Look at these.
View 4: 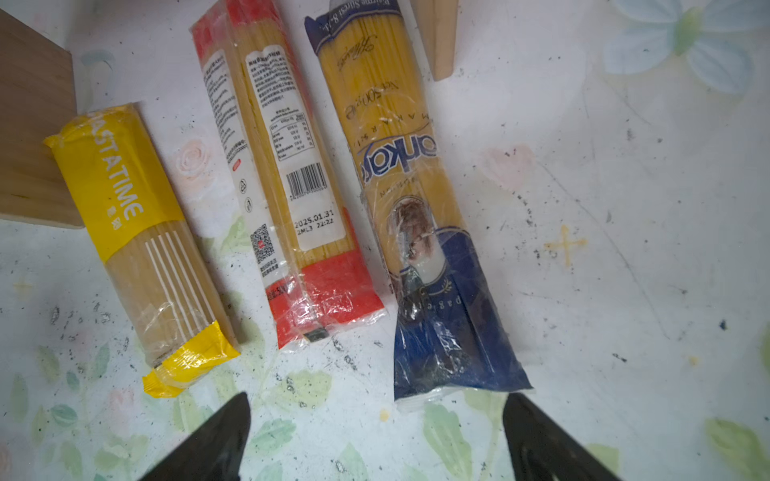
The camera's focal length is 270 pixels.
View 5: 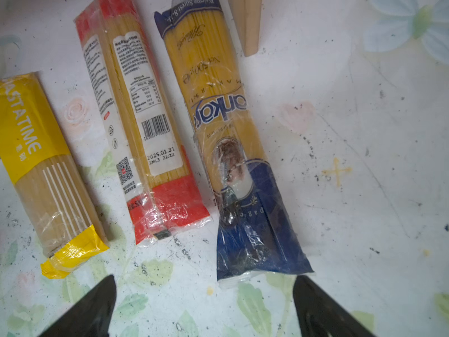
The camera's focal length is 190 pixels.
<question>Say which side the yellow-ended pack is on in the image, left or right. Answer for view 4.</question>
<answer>Left.</answer>
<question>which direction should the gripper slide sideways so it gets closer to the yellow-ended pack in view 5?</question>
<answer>Left.</answer>
